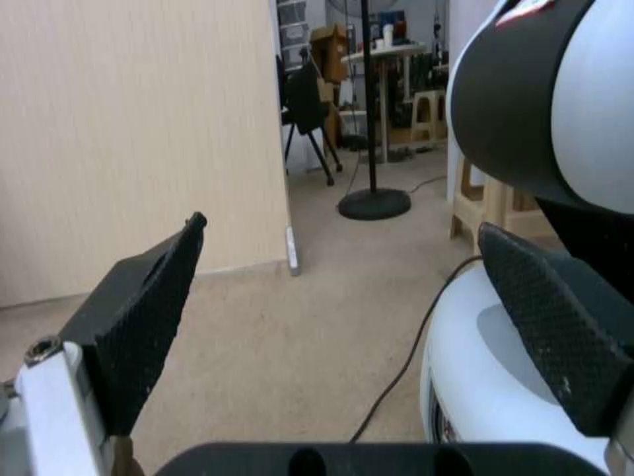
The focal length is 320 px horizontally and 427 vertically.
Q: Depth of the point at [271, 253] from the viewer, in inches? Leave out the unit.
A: 50.7
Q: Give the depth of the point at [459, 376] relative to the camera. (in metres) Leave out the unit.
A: 0.406
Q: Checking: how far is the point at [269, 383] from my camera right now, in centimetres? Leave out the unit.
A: 75.2
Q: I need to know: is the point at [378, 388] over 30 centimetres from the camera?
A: yep
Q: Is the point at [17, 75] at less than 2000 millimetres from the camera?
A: yep
